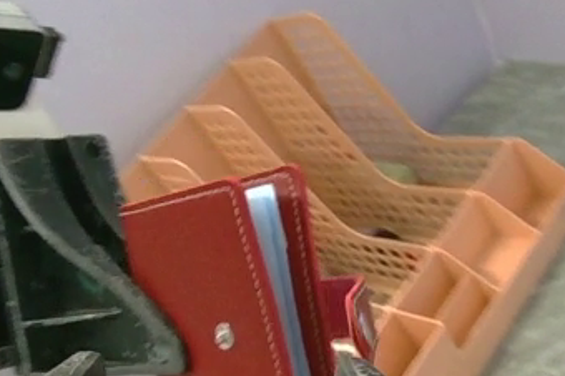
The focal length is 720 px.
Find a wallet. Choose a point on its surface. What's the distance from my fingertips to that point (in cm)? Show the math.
Where the fingertips would meet: pixel (219, 373), depth ≈ 14.9 cm
Wallet: pixel (226, 273), depth ≈ 24.0 cm
Forward = object depth − fingertip depth = 24.0 − 14.9 = 9.1 cm
Right of the fingertips ≈ -0.1 cm
Down from the fingertips ≈ -2.2 cm
Total distance = √(forward² + right² + down²) = √(9.1² + (-0.1)² + (-2.2)²) = 9.4 cm
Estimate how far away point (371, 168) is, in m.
0.830
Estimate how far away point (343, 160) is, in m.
0.845
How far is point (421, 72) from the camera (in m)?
1.011
